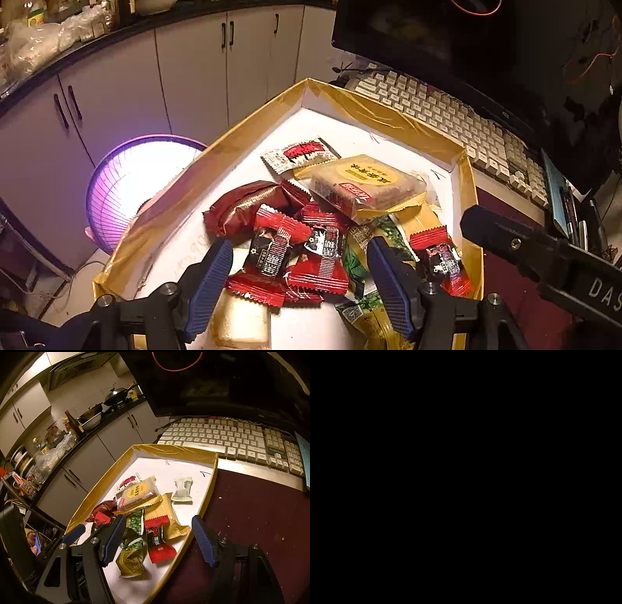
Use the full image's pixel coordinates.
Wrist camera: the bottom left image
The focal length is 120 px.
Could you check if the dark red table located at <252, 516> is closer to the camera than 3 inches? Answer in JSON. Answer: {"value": false}
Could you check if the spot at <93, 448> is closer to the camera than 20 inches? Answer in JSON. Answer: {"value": false}
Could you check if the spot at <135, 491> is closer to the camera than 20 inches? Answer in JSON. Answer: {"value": true}
